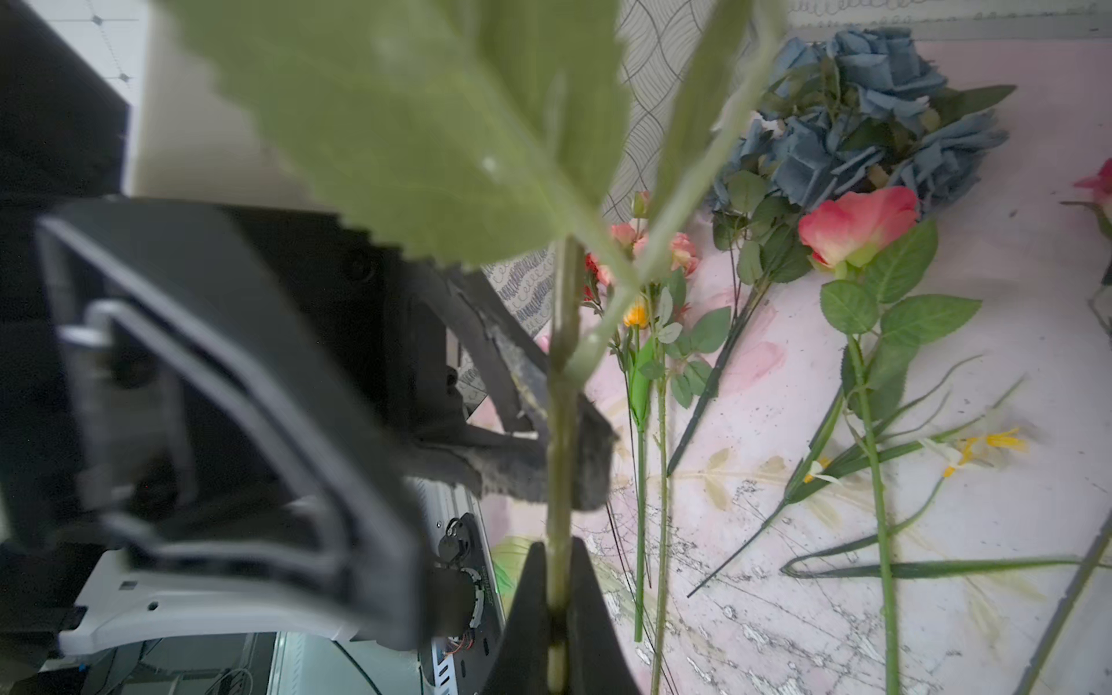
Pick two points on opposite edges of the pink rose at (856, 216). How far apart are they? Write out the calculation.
Actual size ≈ 4.8 cm
Edges: (842, 196), (881, 250)
Apparent size = sqrt((881 - 842)^2 + (250 - 196)^2) = 67 px
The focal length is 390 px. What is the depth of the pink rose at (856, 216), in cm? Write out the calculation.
Distance from the camera = focal length * actual size / apparent size = 390 * 4.8 / 67 = 27.9 cm
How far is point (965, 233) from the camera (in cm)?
29.7
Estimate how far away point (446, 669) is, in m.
0.450
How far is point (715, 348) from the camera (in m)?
0.397
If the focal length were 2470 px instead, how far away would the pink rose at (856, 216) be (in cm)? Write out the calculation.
Distance from the camera = focal length * actual size / apparent size = 2470 * 4.8 / 67 = 177.0 cm
